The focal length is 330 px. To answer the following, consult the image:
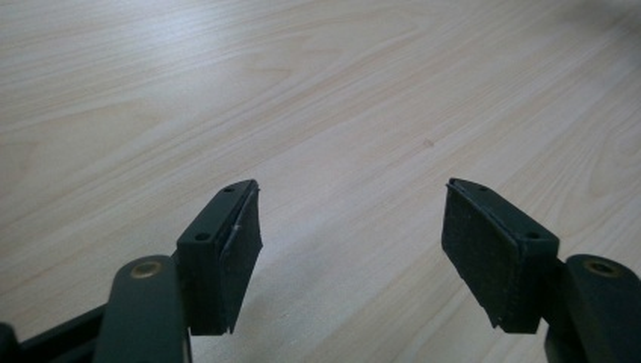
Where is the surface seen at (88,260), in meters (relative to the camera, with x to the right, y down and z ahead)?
(-0.093, 0.032, 0.130)

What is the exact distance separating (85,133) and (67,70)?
46 mm

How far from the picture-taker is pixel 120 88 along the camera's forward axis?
0.175 m

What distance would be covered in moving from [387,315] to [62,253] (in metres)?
0.134

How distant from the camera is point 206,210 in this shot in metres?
0.082

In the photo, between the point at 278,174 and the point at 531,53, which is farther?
the point at 531,53

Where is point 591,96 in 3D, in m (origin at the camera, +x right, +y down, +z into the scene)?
(0.201, -0.064, 0.242)

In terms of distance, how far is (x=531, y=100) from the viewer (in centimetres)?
22.8

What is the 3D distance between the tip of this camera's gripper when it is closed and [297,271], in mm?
46

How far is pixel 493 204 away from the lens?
0.082m

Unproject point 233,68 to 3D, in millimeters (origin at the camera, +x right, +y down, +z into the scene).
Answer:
(-52, -67, 195)

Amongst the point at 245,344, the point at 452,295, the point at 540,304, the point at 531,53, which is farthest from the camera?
the point at 531,53

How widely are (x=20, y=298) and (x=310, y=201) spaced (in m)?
0.117

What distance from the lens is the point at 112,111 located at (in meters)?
0.167

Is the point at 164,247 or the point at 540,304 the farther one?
the point at 164,247

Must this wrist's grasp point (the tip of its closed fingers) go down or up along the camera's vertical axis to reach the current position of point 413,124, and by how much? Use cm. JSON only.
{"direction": "up", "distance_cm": 4.2}

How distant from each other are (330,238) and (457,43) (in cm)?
19.0

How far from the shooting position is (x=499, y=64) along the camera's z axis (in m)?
0.242

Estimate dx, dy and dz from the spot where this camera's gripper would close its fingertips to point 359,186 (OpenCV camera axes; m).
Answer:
(0.010, -0.005, 0.054)

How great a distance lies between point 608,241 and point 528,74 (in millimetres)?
129

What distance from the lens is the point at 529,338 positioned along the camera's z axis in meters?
0.143

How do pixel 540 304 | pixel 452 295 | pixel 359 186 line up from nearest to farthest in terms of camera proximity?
pixel 540 304
pixel 452 295
pixel 359 186

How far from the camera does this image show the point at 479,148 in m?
0.195

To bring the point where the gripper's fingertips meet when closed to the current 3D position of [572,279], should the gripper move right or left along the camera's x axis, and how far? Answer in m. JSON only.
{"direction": "right", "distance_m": 0.038}

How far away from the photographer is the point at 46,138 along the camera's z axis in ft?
0.503
